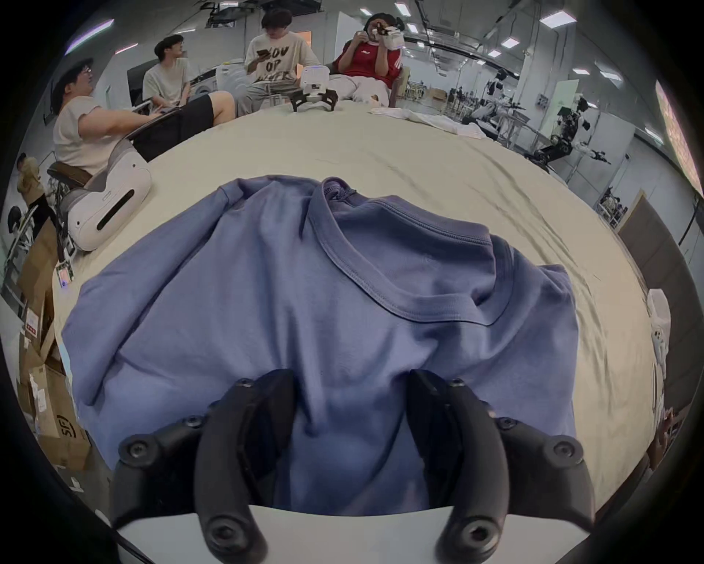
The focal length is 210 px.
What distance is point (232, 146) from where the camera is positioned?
0.971 feet

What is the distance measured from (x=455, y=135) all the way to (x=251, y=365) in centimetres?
72.8

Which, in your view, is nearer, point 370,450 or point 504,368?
point 370,450

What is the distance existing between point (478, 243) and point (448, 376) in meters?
0.095

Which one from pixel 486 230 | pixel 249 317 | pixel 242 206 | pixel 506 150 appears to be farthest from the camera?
pixel 506 150

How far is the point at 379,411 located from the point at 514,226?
0.269 meters

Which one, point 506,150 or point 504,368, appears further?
point 506,150

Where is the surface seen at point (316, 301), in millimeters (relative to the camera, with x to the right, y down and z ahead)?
(-21, 11, 118)

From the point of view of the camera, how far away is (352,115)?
0.471 meters

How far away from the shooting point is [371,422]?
0.300 feet

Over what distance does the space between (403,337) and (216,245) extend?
14.4 cm

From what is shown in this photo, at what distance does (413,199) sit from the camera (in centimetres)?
20.9

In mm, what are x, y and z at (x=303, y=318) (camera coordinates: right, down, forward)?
(-27, 20, 110)

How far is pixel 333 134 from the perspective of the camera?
0.333 metres

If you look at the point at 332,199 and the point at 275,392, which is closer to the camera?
the point at 275,392

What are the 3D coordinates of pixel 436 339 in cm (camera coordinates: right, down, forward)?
(6.1, 4.1, 14.0)

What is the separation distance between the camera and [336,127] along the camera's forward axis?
36.5cm

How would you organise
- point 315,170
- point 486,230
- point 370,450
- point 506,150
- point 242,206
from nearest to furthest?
point 370,450 → point 486,230 → point 242,206 → point 315,170 → point 506,150

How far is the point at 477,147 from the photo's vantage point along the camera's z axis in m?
0.432

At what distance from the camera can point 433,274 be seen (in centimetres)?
13.5

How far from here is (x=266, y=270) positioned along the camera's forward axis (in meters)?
0.131

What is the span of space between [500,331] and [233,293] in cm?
19.6

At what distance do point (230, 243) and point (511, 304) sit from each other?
229 millimetres
